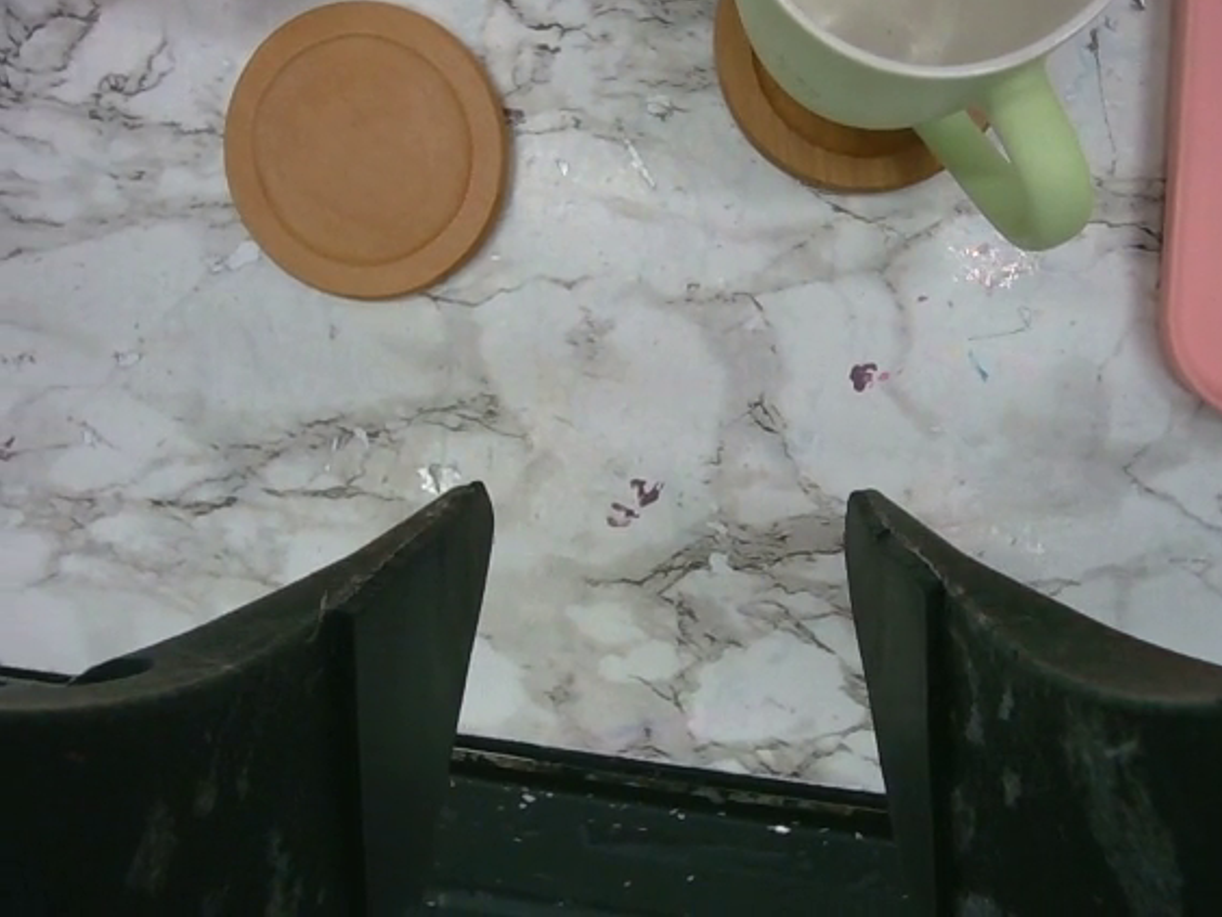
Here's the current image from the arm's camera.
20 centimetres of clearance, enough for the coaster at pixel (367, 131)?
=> yes
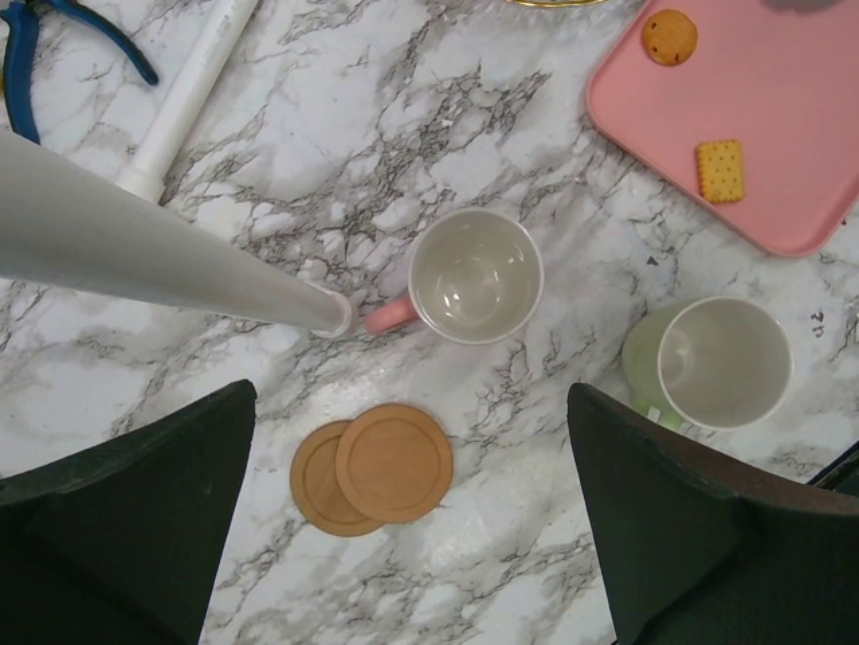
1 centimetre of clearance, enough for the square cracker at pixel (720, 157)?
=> no
